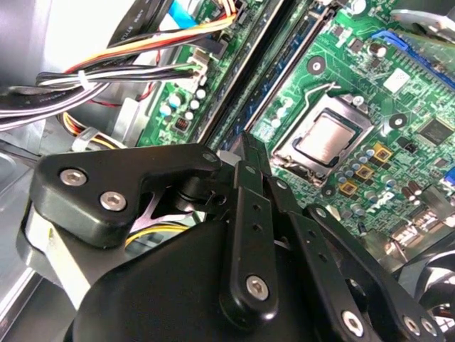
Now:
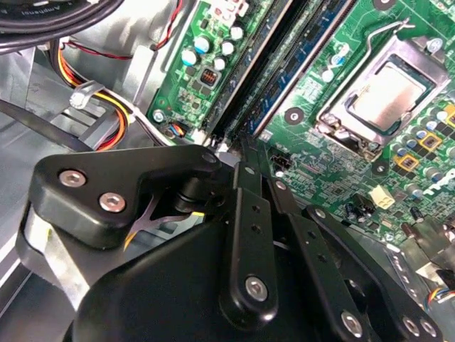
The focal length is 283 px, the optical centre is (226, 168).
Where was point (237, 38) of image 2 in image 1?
[202, 97]
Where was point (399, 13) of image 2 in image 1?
[328, 76]
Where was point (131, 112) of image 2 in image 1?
hidden
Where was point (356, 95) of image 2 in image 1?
[300, 137]
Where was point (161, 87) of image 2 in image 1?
[145, 129]
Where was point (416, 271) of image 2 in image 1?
hidden
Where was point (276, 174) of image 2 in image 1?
hidden
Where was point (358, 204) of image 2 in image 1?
hidden
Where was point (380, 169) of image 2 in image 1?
[328, 193]
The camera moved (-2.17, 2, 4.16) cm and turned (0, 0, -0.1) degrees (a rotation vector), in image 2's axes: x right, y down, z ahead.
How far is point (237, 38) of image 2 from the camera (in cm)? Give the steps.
In image 1: (202, 97)
Lens distortion: small
Corrected for the turn = (202, 97) rotated by (0, 0, 0.1) degrees = (202, 97)
Parallax in y = 97 - 38 = 59 px
Pixels from centre = 97 - 168 = -71 px
Depth = (focal length * move down - pixels from centre * move ahead) / parallax = (283 * 2 - (-71) * 4.16) / 59 = (566 - (-295.36)) / 59 = 861.36 / 59 = 14.6 cm
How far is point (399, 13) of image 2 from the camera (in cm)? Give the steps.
In image 1: (328, 76)
Lens distortion: small
Corrected for the turn = (328, 76) rotated by (0, 0, 0.1) degrees = (328, 76)
Parallax in x = 328 - 399 = -71 px
Pixels from centre = 328 - 226 = 102 px
Depth = (focal length * move right - pixels from centre * move ahead) / parallax = (283 * (-2.17) - 102 * 4.16) / (-71) = (-614.11 - 424.32) / (-71) = -1038.43 / (-71) = 14.6 cm
